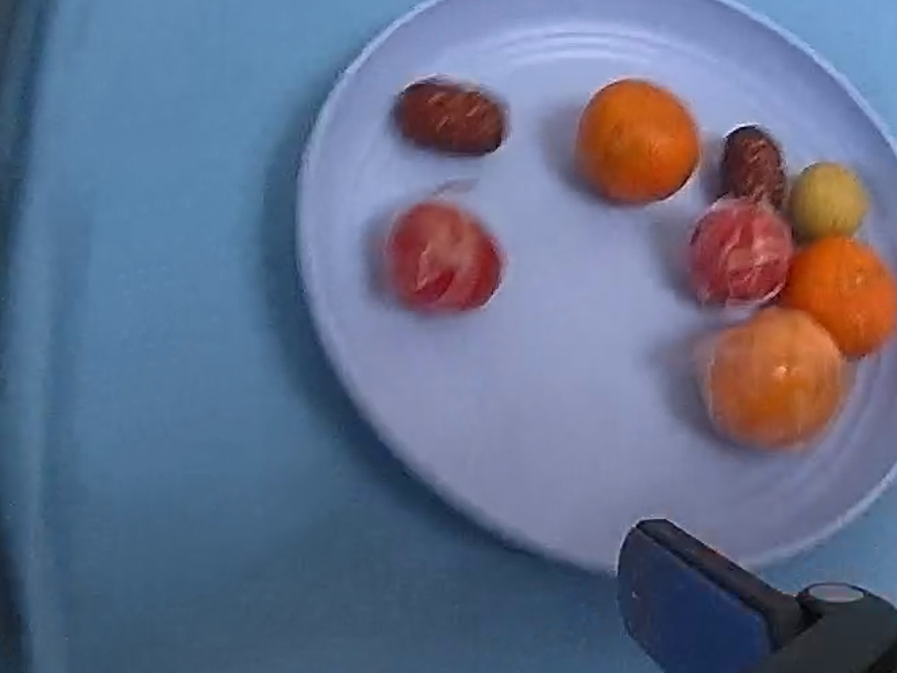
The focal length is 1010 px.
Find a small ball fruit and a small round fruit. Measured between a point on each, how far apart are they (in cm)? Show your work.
Small ball fruit: at (827, 202), depth ≈ 27.9 cm
Small round fruit: at (445, 256), depth ≈ 26.6 cm
Gap across the image ≈ 12.5 cm
Depth gap = 27.9 − 26.6 = 1.3 cm
Distance = √(gap across the image² + depth gap²) = √(12.5² + 1.3²) = 12.6 cm
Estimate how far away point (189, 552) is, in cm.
25.2
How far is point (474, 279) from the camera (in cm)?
26.9
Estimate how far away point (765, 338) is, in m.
0.246
